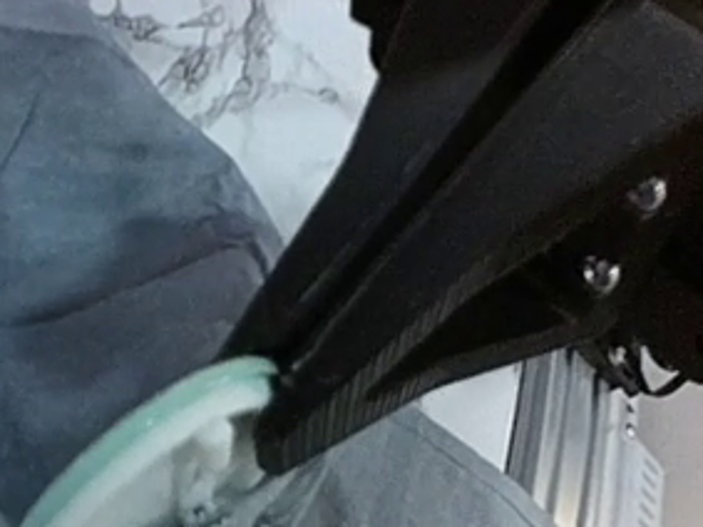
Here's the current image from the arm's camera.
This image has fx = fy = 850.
hey which is further back, the spot at 453,304 or the spot at 552,515
Answer: The spot at 552,515 is further away.
From where this photo was taken, how far away is the brooch seen at 132,478?
Answer: I'd estimate 10.0cm.
Has the spot at 204,200 got more than 20cm of space between it and the camera? True or false?
Answer: True.
For the log: distance between the spot at 435,55 and the brooch seen at 132,478?
Answer: Best guess: 6.7cm.
Checking: how far is the spot at 356,406 from my camera right now?
Answer: Looks like 10.8cm.
Find the real distance, not the image one, between the spot at 202,411 and the spot at 453,304.
Answer: Just about 3.3cm.
What's the depth of the spot at 202,411 in this frame?
Answer: The depth is 9.8cm.
In this picture, how far from the camera is the spot at 435,55?
Answer: Approximately 11.0cm.
